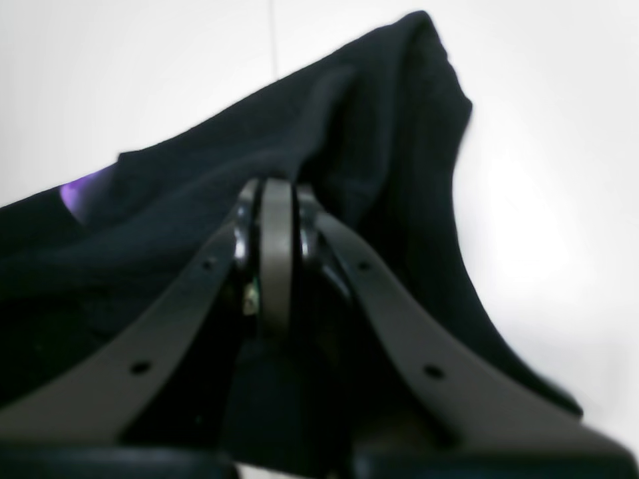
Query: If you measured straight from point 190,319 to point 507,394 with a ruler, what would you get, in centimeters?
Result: Straight line: 5.4 cm.
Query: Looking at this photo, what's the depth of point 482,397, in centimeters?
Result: 5.5 cm from the camera.
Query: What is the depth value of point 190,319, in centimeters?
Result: Close to 6.8 cm.
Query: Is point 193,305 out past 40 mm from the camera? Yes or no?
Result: yes
